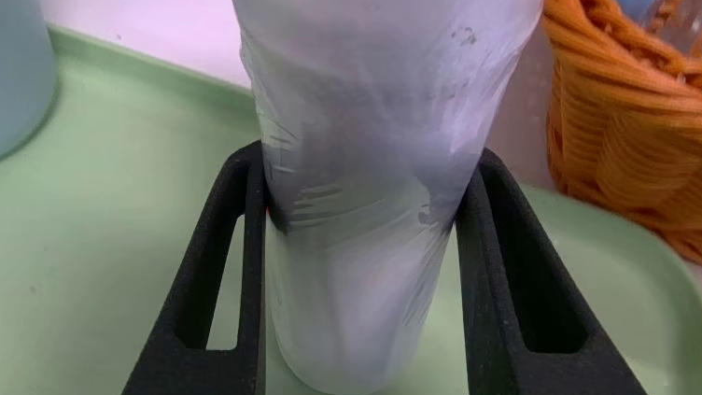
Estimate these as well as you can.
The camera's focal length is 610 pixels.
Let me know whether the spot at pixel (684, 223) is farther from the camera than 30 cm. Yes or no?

No

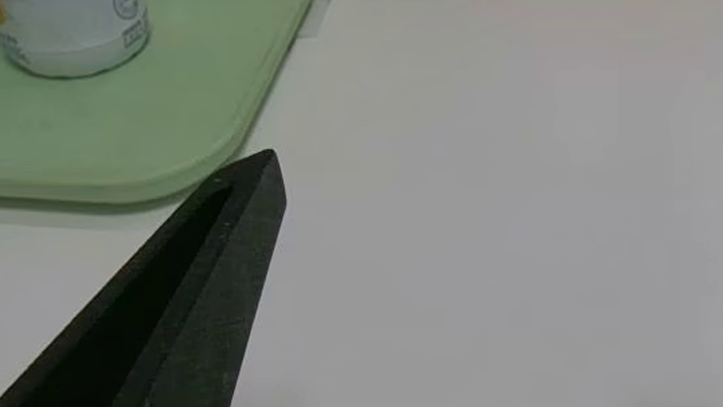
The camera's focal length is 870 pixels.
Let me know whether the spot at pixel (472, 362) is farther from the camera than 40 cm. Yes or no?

No

